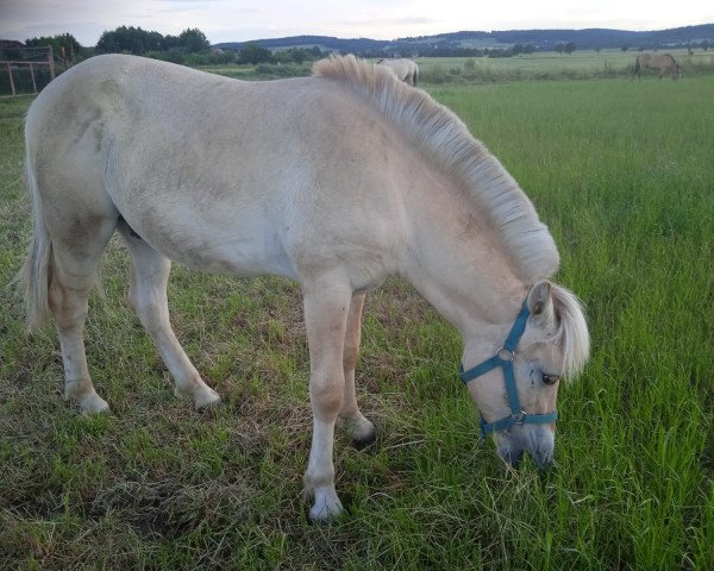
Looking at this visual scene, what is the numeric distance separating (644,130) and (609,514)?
10.3 metres

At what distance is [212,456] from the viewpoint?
2.75 meters

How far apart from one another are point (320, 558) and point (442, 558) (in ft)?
1.65

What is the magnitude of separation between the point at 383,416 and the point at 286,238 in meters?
1.24

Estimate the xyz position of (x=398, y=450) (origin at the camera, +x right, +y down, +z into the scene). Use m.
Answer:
(0.22, 0.87, 2.77)

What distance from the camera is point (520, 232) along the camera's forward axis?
2.28m

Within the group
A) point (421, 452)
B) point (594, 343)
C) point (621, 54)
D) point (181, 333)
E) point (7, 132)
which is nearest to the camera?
point (421, 452)

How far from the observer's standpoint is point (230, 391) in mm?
3385

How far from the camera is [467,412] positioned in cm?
280

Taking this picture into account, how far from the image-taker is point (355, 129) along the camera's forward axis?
2385mm

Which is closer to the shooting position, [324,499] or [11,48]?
[324,499]

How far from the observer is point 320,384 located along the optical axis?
2.45 m

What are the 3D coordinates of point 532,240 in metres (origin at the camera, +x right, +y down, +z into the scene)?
(0.76, -0.19, 2.27)

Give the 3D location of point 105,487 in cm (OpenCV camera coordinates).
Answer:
(-126, 101, 262)

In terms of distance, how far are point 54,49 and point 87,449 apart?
20.1 m

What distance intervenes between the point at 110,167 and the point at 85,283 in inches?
33.2

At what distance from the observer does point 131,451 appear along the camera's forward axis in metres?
2.82

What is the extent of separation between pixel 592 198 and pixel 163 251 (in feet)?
16.1

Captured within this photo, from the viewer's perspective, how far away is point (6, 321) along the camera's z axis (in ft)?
13.6

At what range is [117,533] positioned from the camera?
7.72ft

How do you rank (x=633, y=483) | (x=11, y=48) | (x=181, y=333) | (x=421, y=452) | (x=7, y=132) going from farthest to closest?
1. (x=11, y=48)
2. (x=7, y=132)
3. (x=181, y=333)
4. (x=421, y=452)
5. (x=633, y=483)

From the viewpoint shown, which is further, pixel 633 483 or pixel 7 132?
pixel 7 132

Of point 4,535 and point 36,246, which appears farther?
point 36,246
